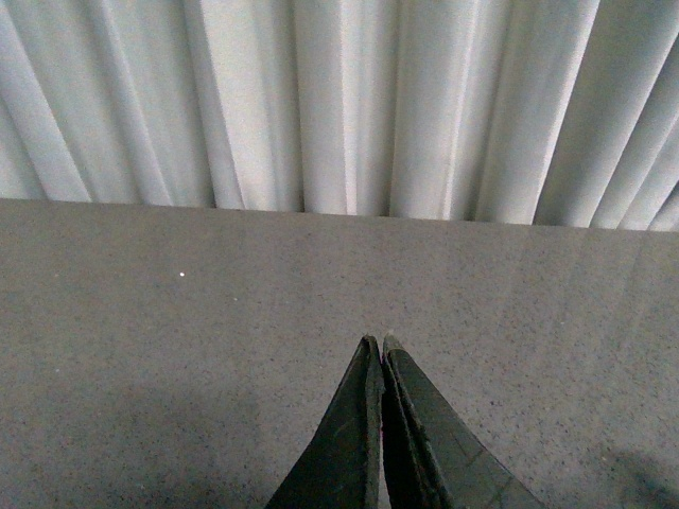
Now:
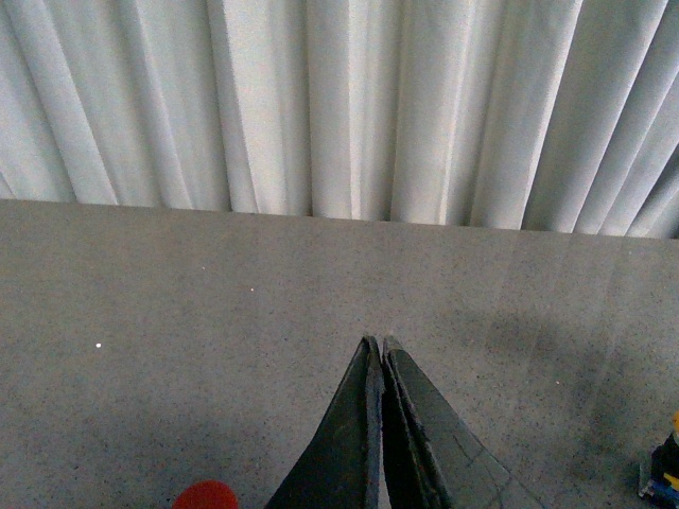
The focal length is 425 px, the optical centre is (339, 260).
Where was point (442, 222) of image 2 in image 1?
[446, 217]
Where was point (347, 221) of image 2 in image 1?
[341, 217]
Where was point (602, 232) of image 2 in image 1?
[621, 227]
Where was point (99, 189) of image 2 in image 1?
[70, 186]
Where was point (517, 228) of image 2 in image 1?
[528, 223]
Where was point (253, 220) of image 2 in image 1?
[238, 216]
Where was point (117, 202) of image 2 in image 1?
[90, 198]
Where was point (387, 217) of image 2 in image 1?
[386, 212]
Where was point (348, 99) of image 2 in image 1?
[341, 84]
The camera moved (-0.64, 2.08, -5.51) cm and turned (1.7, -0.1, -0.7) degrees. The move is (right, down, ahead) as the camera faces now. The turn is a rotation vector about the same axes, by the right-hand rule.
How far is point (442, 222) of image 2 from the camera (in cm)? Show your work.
Same point in image 1: (446, 217)
Lens distortion: small
Corrected for the turn = (446, 217) rotated by (-1.7, 0.1, 0.7) degrees = (447, 231)
Disparity in y = 231 − 222 = 9 px, too small to triangulate
Depth ≈ 69.2 cm
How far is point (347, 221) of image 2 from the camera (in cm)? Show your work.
Same point in image 1: (341, 217)
Lens distortion: small
Corrected for the turn = (341, 217) rotated by (-1.7, 0.1, 0.7) degrees = (342, 230)
Disparity in y = 230 − 221 = 9 px, too small to triangulate
Depth ≈ 69.9 cm
